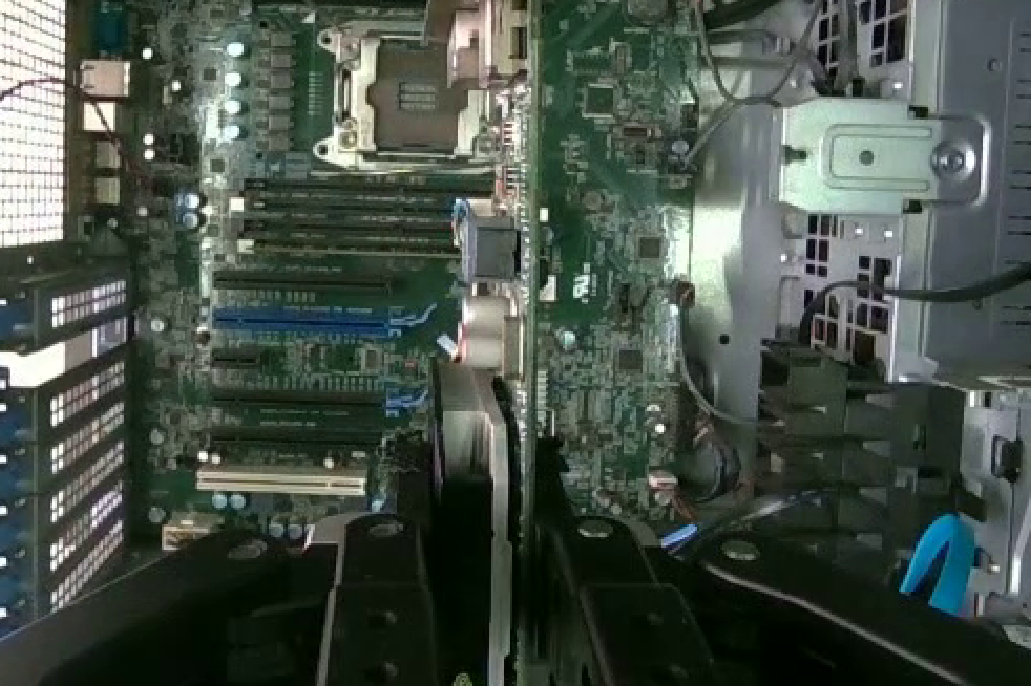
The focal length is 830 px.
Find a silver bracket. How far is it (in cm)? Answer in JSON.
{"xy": [855, 158], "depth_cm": 34.1}
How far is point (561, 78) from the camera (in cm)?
41.9
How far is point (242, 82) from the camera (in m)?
0.416
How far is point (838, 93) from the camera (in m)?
0.363
